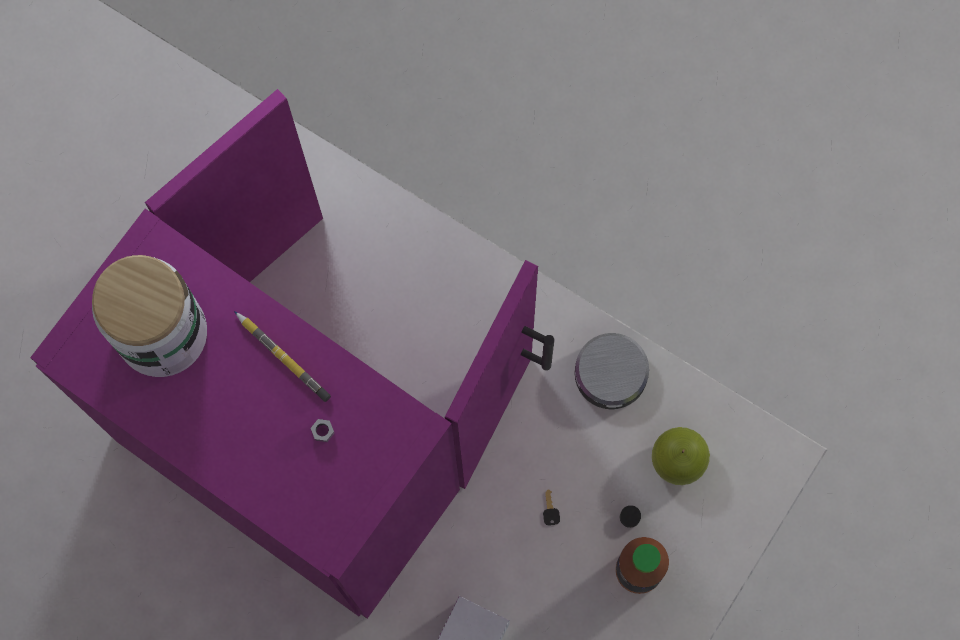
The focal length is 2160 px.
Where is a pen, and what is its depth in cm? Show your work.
Location: (284, 357)
Endpoints: (234, 311), (328, 399)
Apparent size = √((328 - 234)² + (399 - 311)²) = 129 px
Physical size ≈ 12.5 cm
Distance from the camera = focal length × physical size / apparent size = 2160 × 12.5 / 129 = 209.3 cm
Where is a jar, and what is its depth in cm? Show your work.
Location: (149, 315)
Endpoints: (112, 345), (186, 286)
Apparent size = √((186 - 112)² + (345 - 286)²) = 95 px
Physical size ≈ 8.6 cm
Distance from the camera = focal length × physical size / apparent size = 2160 × 8.6 / 95 = 195.5 cm
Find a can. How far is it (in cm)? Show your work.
Location: (611, 371)
Endpoints: (612, 333), (612, 408)
Apparent size = 408 - 333 = 75 px
Physical size ≈ 8.7 cm
Distance from the camera = focal length × physical size / apparent size = 2160 × 8.7 / 75 = 250.6 cm
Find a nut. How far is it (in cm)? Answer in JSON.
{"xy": [317, 425], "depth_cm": 203.9}
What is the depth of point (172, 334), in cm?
193.8
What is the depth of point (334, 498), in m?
2.034
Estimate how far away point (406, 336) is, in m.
2.530
